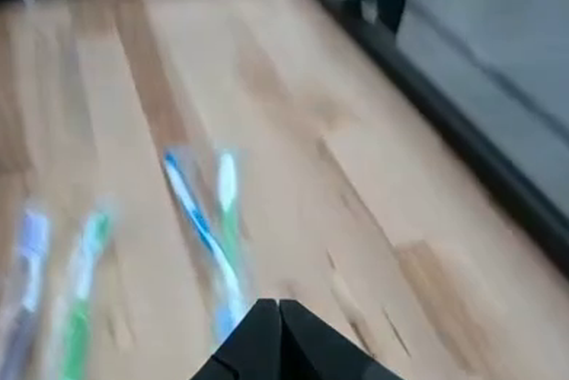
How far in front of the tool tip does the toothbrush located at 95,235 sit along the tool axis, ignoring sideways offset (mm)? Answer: Approx. 184 mm.
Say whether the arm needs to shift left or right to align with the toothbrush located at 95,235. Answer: Left.
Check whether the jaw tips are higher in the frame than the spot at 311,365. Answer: Yes.
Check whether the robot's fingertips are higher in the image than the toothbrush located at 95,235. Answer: No.
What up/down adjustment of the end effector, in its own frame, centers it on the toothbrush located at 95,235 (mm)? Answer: Down by 48 mm.
